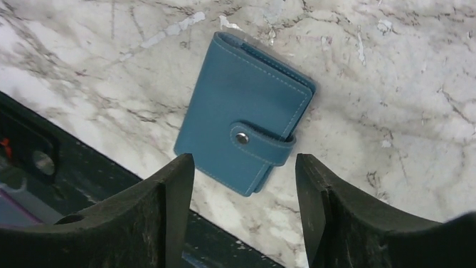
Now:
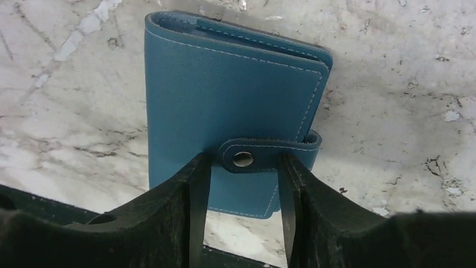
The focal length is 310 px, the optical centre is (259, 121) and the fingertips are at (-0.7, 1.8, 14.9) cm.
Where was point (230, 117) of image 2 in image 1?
[245, 109]
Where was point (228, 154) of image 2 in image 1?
[233, 131]
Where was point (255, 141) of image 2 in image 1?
[256, 129]
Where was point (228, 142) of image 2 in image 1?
[235, 124]
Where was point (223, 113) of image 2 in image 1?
[241, 105]
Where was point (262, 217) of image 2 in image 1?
[244, 194]
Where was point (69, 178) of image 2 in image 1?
[113, 133]
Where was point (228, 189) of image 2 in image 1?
[227, 161]
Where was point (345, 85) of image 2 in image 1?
[322, 107]
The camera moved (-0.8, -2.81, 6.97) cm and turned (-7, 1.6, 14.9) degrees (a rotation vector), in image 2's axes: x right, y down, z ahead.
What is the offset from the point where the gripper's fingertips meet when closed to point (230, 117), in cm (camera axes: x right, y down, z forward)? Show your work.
Match in image 1: (245, 109)
Lens distortion: small
Without the rotation = (245, 109) rotated by (7, -1.6, -14.9) degrees = (229, 76)
Shift in y = 76 − 117 = -41 px
Pixels from centre = 76 − 121 = -45 px
Depth = (focal length × move down − pixels from centre × move ahead) / shift = (310 × (-2.81) − (-45) × 6.97) / (-41) = (-871.1 − (-313.65)) / (-41) = -557.45 / (-41) = 13.6 cm
Right of the camera = (x − centre x) × depth / focal length = (230 − 259) × 13.6 / 310 = -1.3 cm
Down from the camera = (y − centre y) × depth / focal length = (117 − 121) × 13.6 / 310 = -0.2 cm
Offset = (right, down, depth) − fingertips = (-1.3, -0.2, 13.6) − (-0.7, 1.8, 14.9) = (-0.6, -2.0, -1.3) cm
Would closing now pinch that exact spot? no
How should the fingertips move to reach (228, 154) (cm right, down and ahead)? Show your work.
Match in image 1: (233, 131)
Lens distortion: small
Without the rotation = (233, 131) rotated by (7, -1.6, -14.9) degrees = (223, 101)
Shift in y = 101 − 154 = -53 px
Pixels from centre = 101 − 121 = -20 px
Depth = (focal length × move down − pixels from centre × move ahead) / shift = (310 × (-2.81) − (-20) × 6.97) / (-53) = (-871.1 − (-139.4)) / (-53) = -731.7 / (-53) = 13.8 cm
Right of the camera = (x − centre x) × depth / focal length = (228 − 259) × 13.8 / 310 = -1.4 cm
Down from the camera = (y − centre y) × depth / focal length = (154 − 121) × 13.8 / 310 = 1.5 cm
Offset = (right, down, depth) − fingertips = (-1.4, 1.5, 13.8) − (-0.7, 1.8, 14.9) = (-0.7, -0.3, -1.1) cm
Would closing now pinch that exact spot? maybe
